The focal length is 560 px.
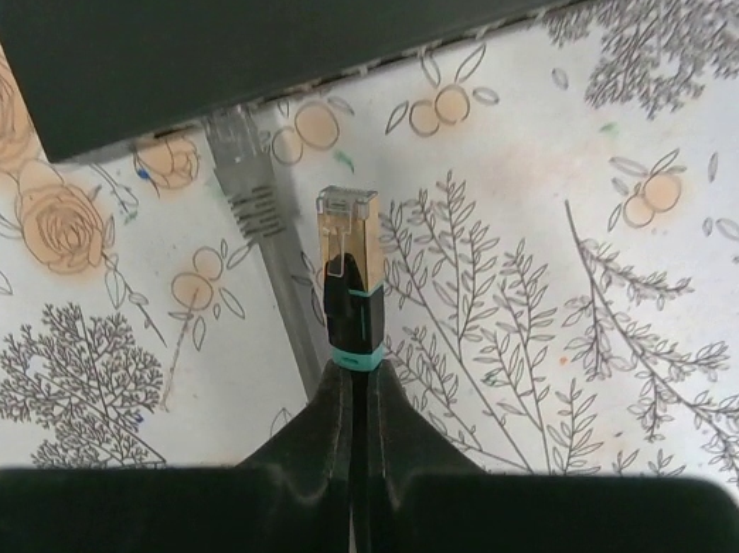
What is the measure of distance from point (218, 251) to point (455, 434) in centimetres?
9.0

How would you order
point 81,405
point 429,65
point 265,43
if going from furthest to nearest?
point 81,405 > point 429,65 > point 265,43

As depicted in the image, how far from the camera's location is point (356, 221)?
0.11m

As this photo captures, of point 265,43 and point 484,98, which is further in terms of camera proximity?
point 484,98

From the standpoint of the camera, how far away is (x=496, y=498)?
1.27 inches

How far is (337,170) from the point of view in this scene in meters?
0.15

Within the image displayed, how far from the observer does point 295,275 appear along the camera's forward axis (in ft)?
0.53

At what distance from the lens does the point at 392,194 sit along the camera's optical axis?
0.16 m

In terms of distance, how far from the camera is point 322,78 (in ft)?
0.42

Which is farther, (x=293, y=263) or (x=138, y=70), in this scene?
(x=293, y=263)

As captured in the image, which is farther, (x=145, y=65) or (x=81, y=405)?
(x=81, y=405)

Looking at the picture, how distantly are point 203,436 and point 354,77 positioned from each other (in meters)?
0.12

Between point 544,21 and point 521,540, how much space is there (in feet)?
0.47

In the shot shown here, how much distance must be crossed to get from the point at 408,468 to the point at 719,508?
0.05 metres

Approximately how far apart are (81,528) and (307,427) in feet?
0.21

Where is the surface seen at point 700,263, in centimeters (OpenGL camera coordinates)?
(9.1, 0.3, -15.3)

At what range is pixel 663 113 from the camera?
5.74 inches

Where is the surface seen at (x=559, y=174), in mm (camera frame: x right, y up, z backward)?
(51, 27, -151)

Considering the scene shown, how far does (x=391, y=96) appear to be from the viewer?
0.493 ft

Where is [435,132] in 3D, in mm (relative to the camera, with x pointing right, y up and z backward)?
(18, 39, -151)

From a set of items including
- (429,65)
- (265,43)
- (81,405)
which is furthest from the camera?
(81,405)

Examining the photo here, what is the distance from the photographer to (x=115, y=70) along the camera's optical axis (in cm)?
13.0

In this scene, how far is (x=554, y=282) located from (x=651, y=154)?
4.2cm
